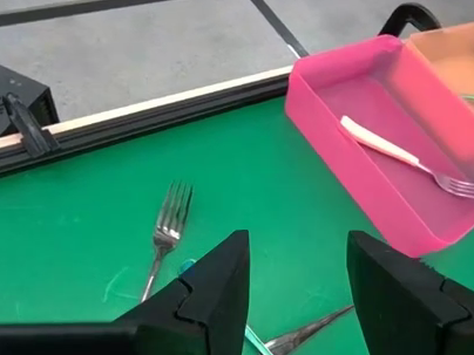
tool tip to the thin dark fork seen at (175, 206) - 272 millimeters.
